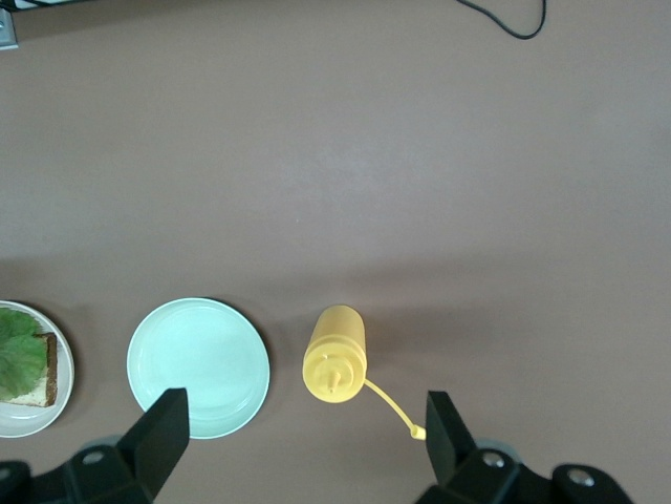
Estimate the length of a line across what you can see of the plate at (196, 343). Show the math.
Actual size ≈ 19.8 cm
Edge pixels: (136, 329), (262, 402)
Size in pixels = √((262 − 136)² + (402 − 329)²) = 146 px
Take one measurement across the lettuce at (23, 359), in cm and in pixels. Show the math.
Actual size ≈ 11.2 cm
Edge pixels: (23, 313), (23, 394)
Size in pixels = 394 − 313 = 81 px
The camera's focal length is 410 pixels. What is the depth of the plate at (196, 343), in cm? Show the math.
Distance = focal length × actual size ÷ size in pixels = 410 × 19.8 ÷ 146 = 55.6 cm
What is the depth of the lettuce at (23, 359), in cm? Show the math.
Distance = focal length × actual size ÷ size in pixels = 410 × 11.2 ÷ 81 = 56.7 cm
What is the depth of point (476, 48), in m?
0.51
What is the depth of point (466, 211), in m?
0.53
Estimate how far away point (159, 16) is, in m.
0.53
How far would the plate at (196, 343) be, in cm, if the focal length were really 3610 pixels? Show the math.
Distance = focal length × actual size ÷ size in pixels = 3610 × 19.8 ÷ 146 = 489.6 cm
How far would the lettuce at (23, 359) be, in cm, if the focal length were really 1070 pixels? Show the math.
Distance = focal length × actual size ÷ size in pixels = 1070 × 11.2 ÷ 81 = 148.0 cm
